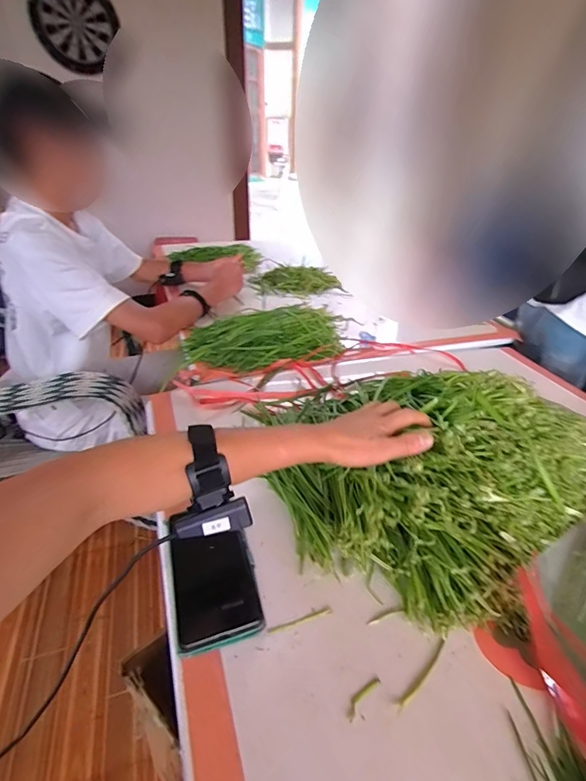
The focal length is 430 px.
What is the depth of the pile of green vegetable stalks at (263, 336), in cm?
87.7
